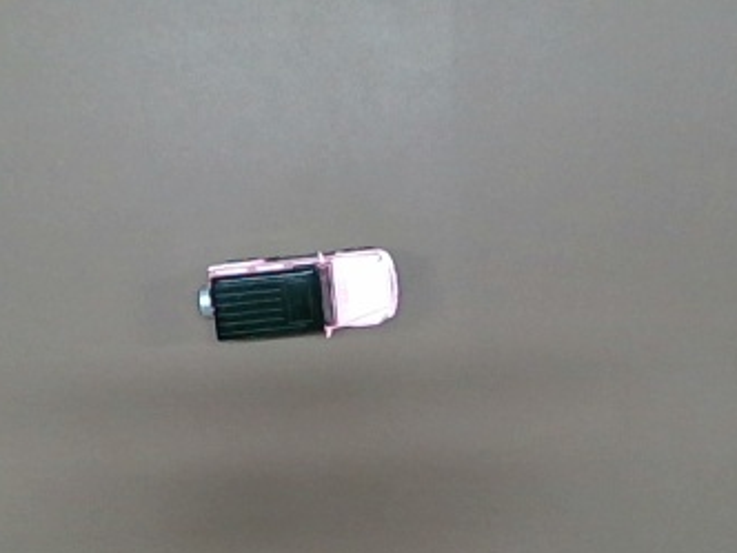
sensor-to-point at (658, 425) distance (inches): 24.3
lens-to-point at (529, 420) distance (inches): 24.1
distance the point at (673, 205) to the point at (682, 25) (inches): 4.7
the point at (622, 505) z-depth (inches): 24.5
